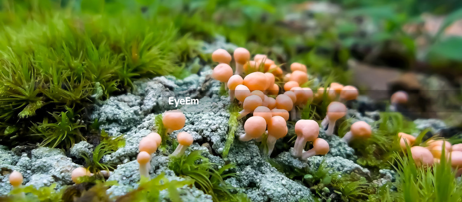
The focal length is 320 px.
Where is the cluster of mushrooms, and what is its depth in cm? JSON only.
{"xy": [284, 102], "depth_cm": 5.9}
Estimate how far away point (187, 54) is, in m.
0.082
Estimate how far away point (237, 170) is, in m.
0.057
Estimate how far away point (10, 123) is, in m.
0.059
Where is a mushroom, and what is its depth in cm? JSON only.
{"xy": [275, 132], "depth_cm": 5.5}
